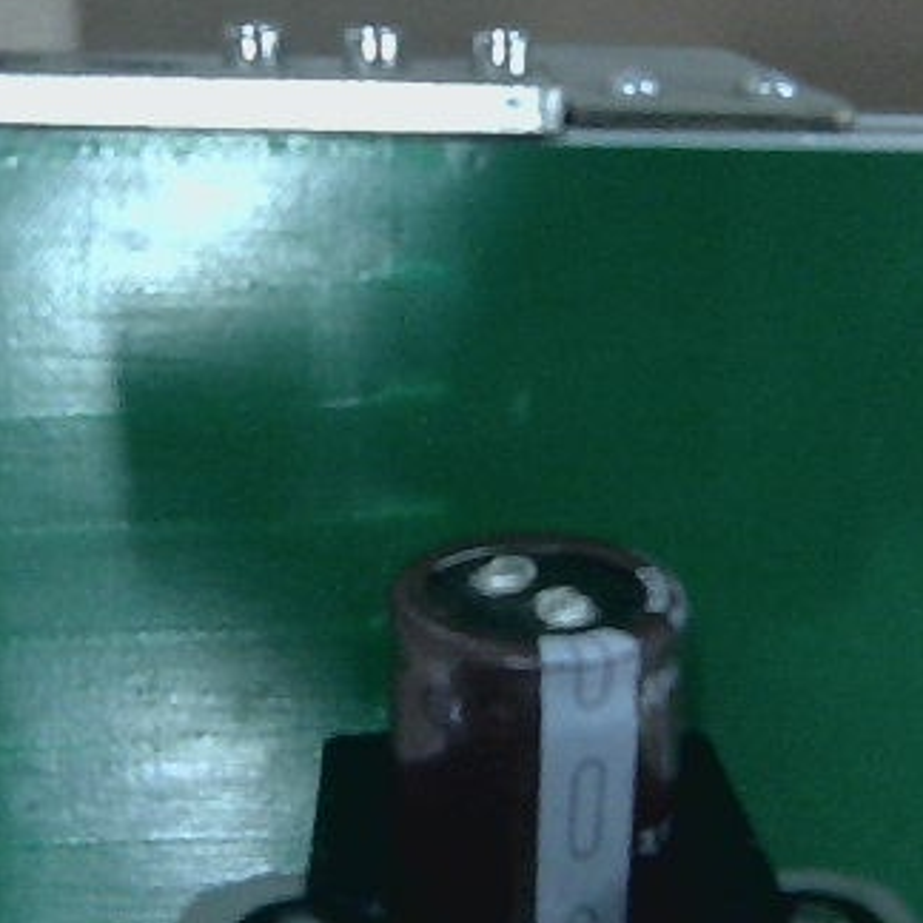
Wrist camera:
The gap from the gripper tips to the capacitor is around 42 mm.
